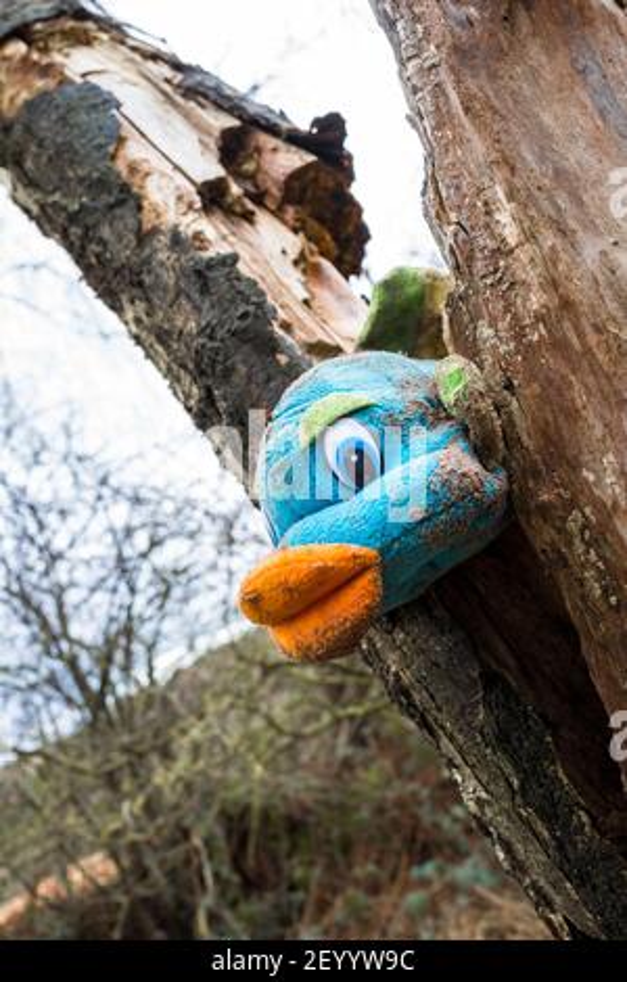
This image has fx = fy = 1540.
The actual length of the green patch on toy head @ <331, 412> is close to 4.7 cm.
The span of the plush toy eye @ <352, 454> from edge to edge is 3.0 cm.
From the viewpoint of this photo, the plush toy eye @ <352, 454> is 92.7 cm away.
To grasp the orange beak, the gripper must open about 8.1 cm.
